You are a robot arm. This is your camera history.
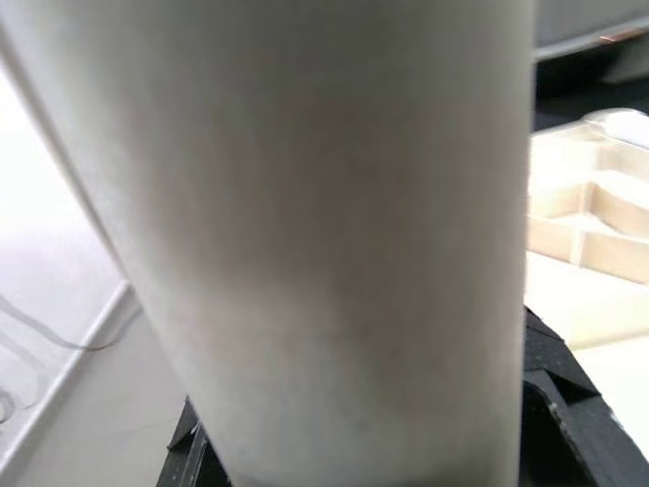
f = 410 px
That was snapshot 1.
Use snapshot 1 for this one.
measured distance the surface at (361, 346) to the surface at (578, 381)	4cm.
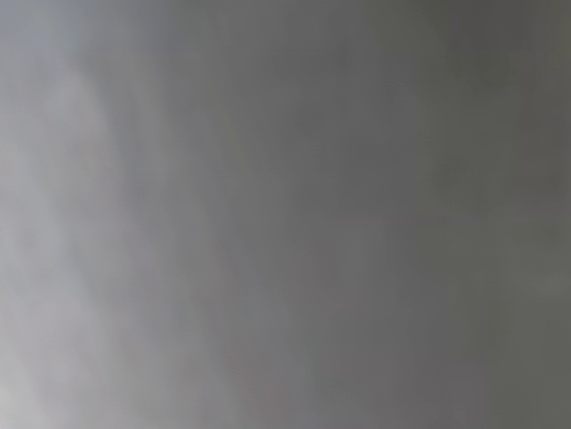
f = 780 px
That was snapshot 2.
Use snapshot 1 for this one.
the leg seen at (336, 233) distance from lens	5cm.
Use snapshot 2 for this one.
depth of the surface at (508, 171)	4cm.
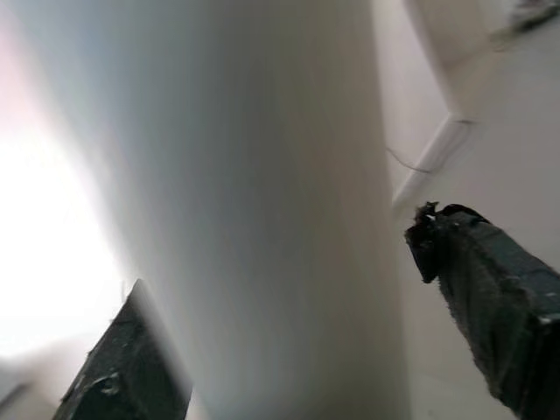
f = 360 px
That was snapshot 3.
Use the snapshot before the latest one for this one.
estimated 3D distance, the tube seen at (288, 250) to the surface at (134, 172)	1cm.
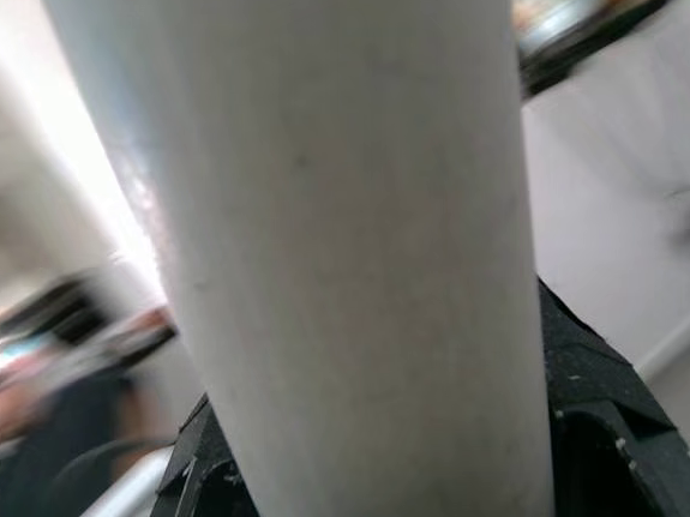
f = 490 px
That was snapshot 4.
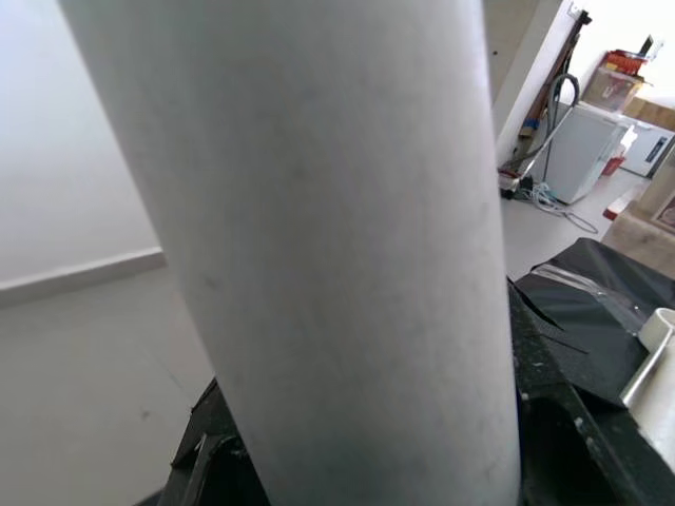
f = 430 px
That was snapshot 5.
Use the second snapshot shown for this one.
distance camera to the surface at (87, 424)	5cm.
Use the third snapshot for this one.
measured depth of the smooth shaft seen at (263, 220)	6cm.
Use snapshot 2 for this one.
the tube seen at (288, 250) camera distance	5cm.
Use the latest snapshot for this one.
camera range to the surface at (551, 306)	50cm.
